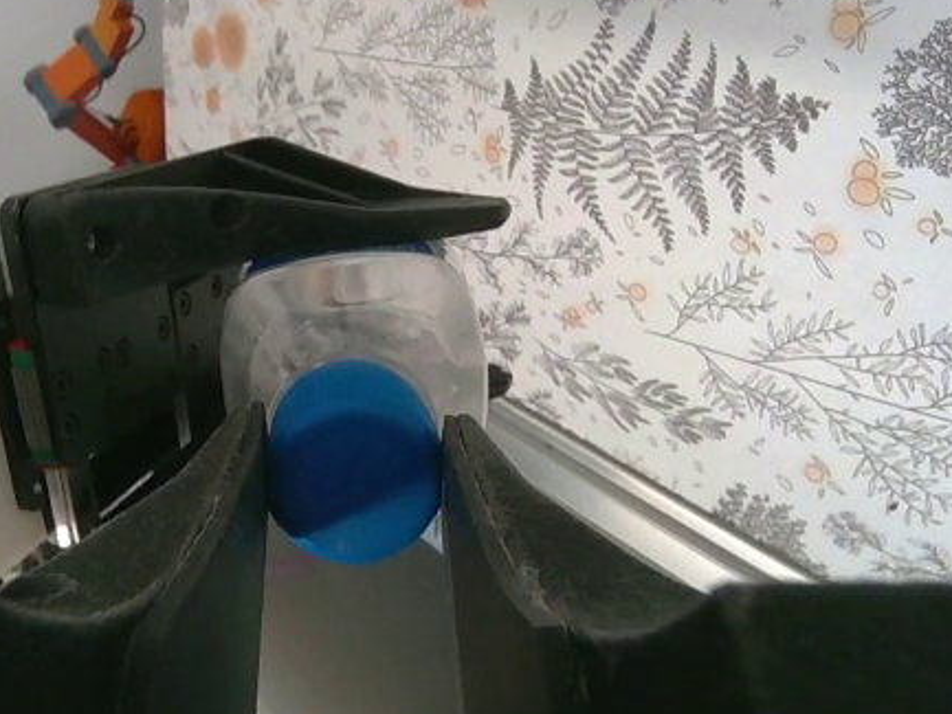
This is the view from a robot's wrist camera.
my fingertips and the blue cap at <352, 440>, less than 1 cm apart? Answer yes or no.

no

